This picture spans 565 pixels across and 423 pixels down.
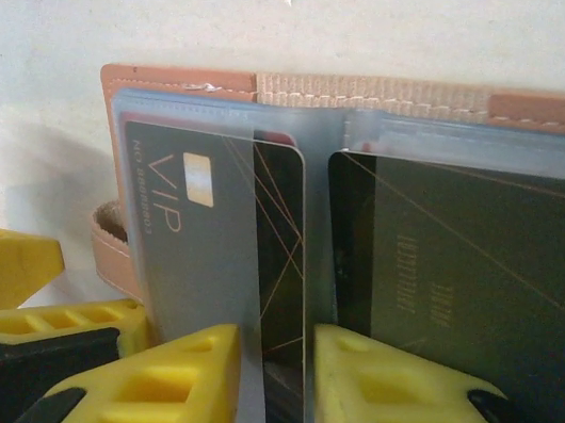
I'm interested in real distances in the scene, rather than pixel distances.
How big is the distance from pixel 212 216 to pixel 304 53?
0.127 ft

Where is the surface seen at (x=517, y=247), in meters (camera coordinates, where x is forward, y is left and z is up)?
(0.059, -0.033, -0.005)

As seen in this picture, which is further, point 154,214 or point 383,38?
point 154,214

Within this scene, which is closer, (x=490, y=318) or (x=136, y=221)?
(x=490, y=318)

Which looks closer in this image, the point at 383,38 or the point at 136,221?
the point at 383,38

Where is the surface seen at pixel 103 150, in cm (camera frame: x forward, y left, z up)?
(13.8, 6.0, 2.0)

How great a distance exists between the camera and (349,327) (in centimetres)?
8.2

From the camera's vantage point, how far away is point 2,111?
0.185m

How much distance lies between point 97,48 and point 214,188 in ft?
0.229

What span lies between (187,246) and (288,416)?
0.147 ft

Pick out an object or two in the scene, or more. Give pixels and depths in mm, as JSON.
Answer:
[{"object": "tan card holder", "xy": [177, 81], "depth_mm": 99}, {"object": "dark VIP credit card", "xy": [280, 248], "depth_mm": 82}]

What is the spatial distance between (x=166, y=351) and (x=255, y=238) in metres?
0.027

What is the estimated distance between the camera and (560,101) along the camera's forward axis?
0.056 meters

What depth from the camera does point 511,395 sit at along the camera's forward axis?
67 mm

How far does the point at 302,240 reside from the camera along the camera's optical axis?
78 millimetres

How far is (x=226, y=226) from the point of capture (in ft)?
0.293

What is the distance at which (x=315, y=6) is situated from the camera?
0.248 ft

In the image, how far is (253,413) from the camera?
0.104m
